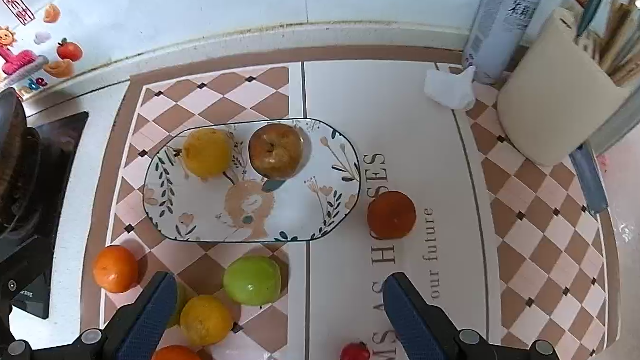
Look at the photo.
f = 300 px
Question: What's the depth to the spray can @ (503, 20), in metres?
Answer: 0.264 m.

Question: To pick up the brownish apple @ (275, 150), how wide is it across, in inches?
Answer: 2.5 in.

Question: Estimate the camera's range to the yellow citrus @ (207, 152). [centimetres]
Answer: 33.7 cm.

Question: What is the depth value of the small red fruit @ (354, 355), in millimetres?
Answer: 271 mm.

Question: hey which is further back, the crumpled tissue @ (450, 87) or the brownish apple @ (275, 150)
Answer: The crumpled tissue.

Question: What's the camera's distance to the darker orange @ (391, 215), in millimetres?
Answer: 292 mm.

